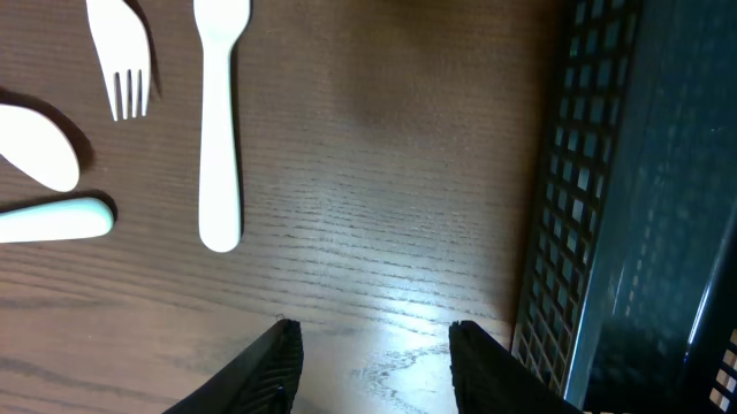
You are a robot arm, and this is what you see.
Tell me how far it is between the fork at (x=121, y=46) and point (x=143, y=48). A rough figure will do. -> 1 cm
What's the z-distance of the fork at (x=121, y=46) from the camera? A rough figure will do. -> 18 cm
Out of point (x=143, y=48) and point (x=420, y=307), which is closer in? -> point (x=143, y=48)
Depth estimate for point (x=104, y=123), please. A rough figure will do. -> 19 cm
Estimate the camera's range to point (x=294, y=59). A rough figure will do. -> 18 cm
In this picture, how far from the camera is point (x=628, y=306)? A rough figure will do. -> 21 cm
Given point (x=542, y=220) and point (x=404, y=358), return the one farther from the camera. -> point (x=404, y=358)
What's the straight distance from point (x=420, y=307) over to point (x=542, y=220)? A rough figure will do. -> 8 cm
